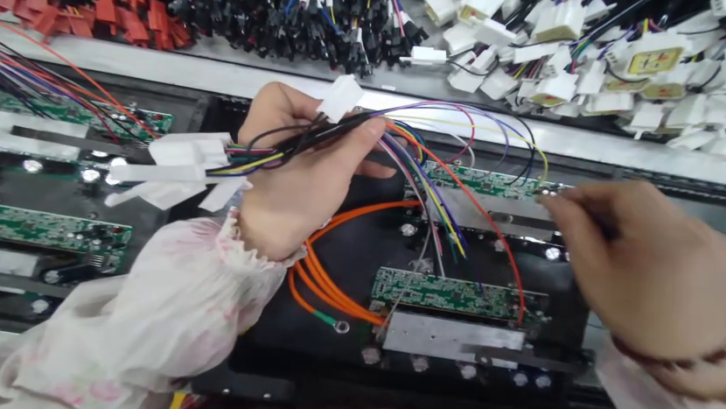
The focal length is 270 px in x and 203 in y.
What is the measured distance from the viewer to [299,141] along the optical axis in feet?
0.44

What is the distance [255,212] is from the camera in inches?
5.71

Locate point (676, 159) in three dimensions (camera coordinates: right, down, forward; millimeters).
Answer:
(305, -59, 254)

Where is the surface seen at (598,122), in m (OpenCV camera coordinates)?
(0.257, -0.118, 0.285)

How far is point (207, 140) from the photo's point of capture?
0.12 m

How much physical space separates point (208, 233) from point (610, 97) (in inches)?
13.03

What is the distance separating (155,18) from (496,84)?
0.32 m

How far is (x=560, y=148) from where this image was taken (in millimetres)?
249

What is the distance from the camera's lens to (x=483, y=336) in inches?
8.85

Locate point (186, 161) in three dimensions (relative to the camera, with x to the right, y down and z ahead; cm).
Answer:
(-7.2, -2.3, 11.3)

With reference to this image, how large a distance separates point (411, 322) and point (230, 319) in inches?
5.46

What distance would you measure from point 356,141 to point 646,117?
0.25 meters

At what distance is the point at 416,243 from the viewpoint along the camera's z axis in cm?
25.1

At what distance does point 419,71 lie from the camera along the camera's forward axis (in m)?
0.28

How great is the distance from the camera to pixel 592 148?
24.8 cm

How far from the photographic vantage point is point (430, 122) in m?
0.25

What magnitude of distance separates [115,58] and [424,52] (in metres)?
0.28

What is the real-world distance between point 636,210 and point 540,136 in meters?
0.15
